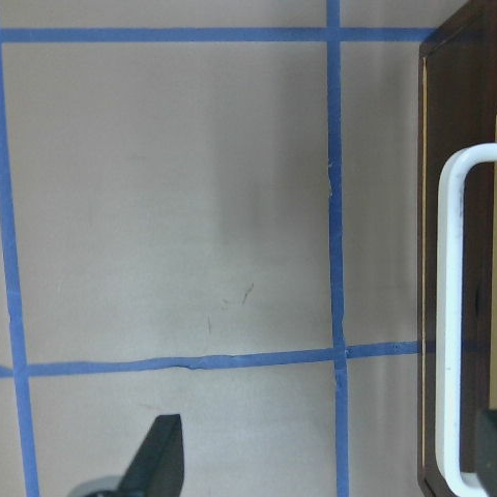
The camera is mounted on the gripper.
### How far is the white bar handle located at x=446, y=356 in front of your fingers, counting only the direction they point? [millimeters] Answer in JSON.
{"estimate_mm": 62}

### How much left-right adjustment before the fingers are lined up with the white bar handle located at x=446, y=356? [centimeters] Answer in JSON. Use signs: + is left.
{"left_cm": -6}

